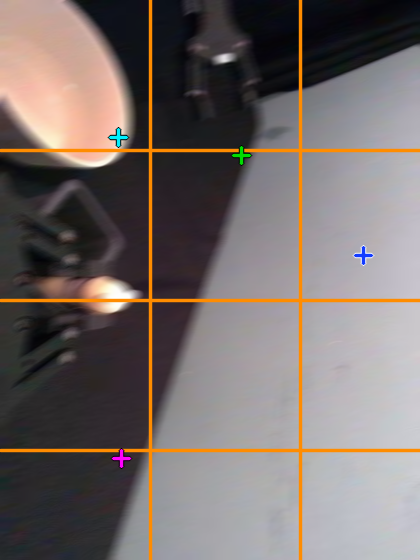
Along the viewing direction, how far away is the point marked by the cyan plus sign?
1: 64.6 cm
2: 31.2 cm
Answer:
2: 31.2 cm
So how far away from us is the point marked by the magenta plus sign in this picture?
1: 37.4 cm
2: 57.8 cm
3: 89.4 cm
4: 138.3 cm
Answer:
1: 37.4 cm
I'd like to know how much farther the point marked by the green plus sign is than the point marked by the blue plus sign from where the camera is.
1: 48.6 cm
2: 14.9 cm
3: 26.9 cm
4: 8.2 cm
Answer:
3: 26.9 cm
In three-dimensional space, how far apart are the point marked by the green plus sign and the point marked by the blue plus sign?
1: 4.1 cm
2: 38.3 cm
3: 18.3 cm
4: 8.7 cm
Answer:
2: 38.3 cm
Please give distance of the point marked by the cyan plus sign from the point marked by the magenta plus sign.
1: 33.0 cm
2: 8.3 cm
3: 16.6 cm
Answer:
1: 33.0 cm
